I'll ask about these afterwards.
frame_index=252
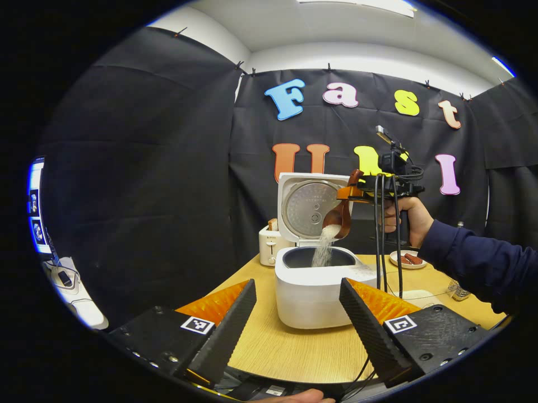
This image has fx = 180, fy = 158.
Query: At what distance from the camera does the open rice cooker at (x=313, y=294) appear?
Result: The camera is 26.3 centimetres from the open rice cooker at (x=313, y=294).
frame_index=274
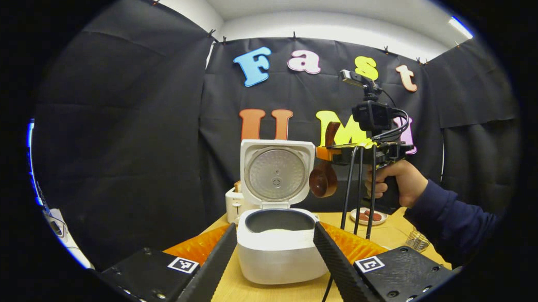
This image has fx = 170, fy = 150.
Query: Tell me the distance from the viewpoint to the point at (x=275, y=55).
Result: It's 93.9 centimetres away.
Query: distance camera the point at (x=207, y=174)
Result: Estimated at 94.2 centimetres.
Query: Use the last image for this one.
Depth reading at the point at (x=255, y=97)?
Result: It's roughly 95.1 centimetres from the lens.
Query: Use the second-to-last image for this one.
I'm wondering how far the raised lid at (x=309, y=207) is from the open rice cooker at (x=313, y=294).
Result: Around 28.9 centimetres.
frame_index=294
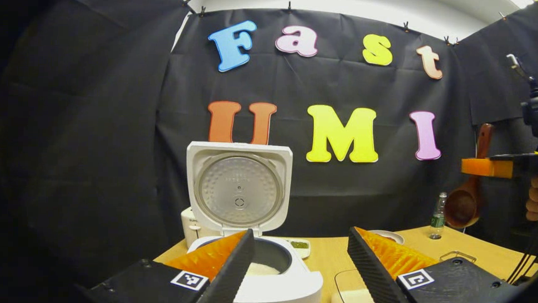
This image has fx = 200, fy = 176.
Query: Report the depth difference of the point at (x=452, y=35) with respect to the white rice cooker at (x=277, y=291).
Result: The point at (x=452, y=35) is farther by 55.4 centimetres.
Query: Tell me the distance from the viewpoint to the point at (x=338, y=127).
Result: It's 86.3 centimetres away.
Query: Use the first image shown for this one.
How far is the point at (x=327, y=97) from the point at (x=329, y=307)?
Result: I'd say 114.7 centimetres.
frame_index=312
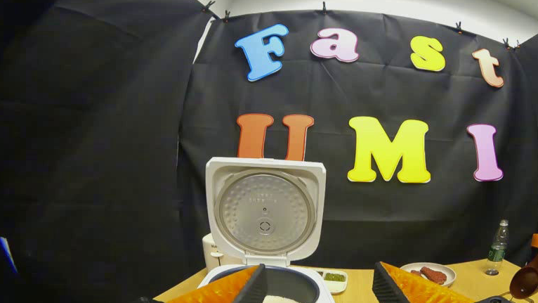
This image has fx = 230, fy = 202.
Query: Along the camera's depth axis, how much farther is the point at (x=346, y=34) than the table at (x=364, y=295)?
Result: 45.1 centimetres more distance.
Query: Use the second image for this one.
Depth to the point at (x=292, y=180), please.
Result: About 49.3 centimetres.
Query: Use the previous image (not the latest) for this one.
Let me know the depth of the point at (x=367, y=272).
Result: It's roughly 9.1 centimetres from the lens.
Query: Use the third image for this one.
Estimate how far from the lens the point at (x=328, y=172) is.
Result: 84.6 centimetres.
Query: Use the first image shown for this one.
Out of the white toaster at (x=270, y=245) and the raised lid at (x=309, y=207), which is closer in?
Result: The raised lid sits closer.
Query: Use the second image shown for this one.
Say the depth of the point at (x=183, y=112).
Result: It's roughly 83.2 centimetres from the lens.
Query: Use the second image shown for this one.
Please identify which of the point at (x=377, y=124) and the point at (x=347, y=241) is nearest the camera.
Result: The point at (x=347, y=241), it seems.
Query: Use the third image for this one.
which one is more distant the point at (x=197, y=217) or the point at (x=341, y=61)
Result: It's the point at (x=341, y=61).
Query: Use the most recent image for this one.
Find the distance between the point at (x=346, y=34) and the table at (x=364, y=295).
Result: Best guess: 118.2 centimetres.
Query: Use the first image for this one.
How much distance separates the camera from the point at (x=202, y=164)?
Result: 87.3 centimetres or so.
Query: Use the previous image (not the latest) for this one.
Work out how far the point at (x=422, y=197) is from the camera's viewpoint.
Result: Estimated at 76.8 centimetres.
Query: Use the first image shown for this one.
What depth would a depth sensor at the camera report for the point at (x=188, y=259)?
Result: The camera is 83.3 centimetres from the point at (x=188, y=259).
